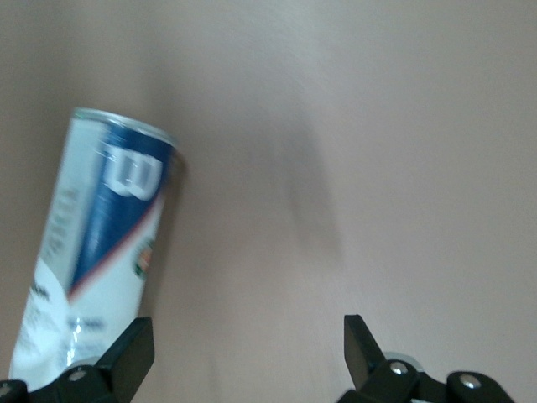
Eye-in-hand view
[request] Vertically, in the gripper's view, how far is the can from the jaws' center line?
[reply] Up by 2.9 centimeters.
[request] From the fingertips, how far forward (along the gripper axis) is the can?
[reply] 4.6 centimeters.
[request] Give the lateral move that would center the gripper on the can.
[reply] Left by 9.7 centimeters.
